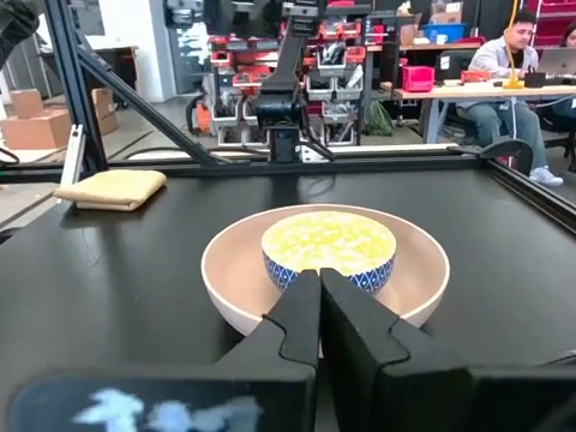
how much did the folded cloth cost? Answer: Can't tell its price from a photo.
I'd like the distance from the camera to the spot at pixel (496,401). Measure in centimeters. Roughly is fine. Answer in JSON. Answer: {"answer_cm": 4}
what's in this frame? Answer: A black gripper points at a blue-patterned bowl with yellow contents, sitting inside a larger pale bowl on a black tabletop, with a folded yellow cloth nearby and a busy workshop behind.
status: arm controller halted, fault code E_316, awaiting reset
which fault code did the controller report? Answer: E_316
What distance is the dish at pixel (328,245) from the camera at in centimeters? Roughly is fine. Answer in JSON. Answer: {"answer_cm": 34}
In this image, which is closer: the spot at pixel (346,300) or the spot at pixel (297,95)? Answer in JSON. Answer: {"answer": "spot at pixel (346,300)"}
